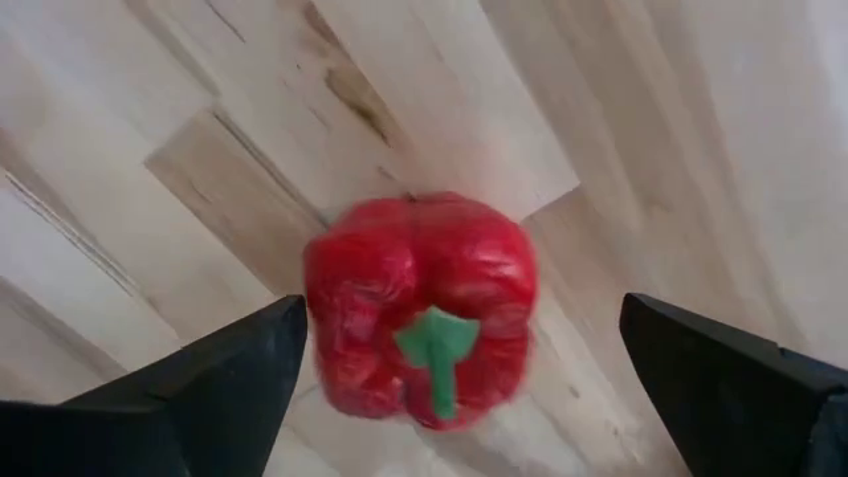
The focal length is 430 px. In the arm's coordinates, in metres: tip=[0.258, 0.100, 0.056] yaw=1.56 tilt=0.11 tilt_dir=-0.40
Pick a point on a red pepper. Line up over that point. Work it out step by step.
Red pepper: at (423, 308)
Going straight down, the gripper lands at: (473, 314)
Error right in the image ~ -0.012 m
Error up in the image ~ 0.003 m
Image right, in the arm's axes = (cos(yaw), sin(yaw)) = (cos(1.56), sin(1.56)) = (0.011, 1.000)
Image up, in the arm's axes = (-sin(yaw), cos(yaw)) = (-1.000, 0.011)
Move = error right * image right + error up * image up = -0.012 * (0.011, 1.000) + 0.003 * (-1.000, 0.011) = (-0.003, -0.012) m
New position = tip + move = (0.258, 0.100) + (-0.003, -0.012) = (0.255, 0.088) m
Length of the move = sqrt((-0.003)**2 + (-0.012)**2) = 0.012 m
Lined up before the move (within 0.02 m)? 0.012 < 0.02, so yes
